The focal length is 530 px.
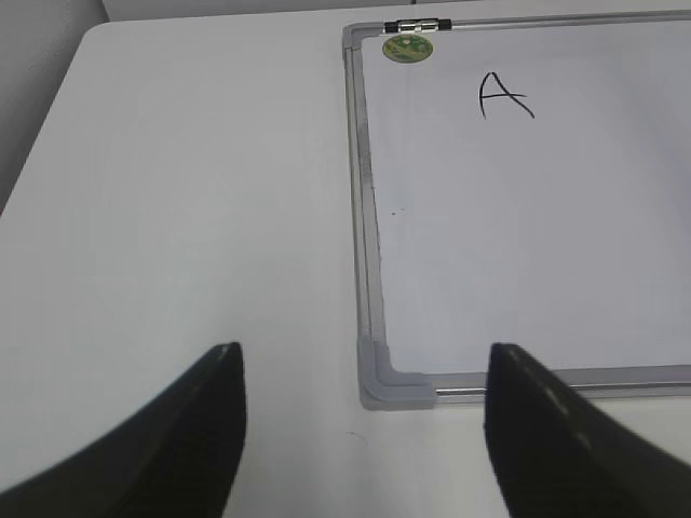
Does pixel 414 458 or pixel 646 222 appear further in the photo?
pixel 646 222

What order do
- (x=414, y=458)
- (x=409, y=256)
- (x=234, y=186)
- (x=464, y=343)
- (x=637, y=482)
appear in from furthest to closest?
(x=234, y=186), (x=409, y=256), (x=464, y=343), (x=414, y=458), (x=637, y=482)

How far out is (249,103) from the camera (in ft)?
1.775

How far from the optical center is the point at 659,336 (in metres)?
0.367

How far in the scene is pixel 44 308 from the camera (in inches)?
15.69

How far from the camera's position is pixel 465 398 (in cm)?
34.5

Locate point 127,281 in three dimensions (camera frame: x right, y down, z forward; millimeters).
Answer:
(-168, 31, 411)

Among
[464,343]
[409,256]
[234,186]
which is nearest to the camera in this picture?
[464,343]

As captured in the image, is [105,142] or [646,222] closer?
[646,222]

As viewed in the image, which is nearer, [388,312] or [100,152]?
[388,312]

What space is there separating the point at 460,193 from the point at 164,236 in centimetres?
25.0

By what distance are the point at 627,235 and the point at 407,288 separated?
18.1 cm

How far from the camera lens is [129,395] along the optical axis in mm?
355

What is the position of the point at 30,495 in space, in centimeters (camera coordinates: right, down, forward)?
(-3.9, 3.1, 6.6)

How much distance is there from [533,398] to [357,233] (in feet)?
1.116

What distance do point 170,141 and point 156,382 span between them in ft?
0.802

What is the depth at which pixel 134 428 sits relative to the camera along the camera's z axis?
0.273 ft

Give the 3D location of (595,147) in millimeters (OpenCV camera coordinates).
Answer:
(224, -85, 481)

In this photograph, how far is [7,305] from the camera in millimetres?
401

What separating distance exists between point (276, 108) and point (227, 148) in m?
0.070

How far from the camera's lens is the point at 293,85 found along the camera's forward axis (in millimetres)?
556

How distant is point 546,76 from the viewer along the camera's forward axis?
1.789ft

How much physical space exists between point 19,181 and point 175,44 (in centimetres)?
23.4
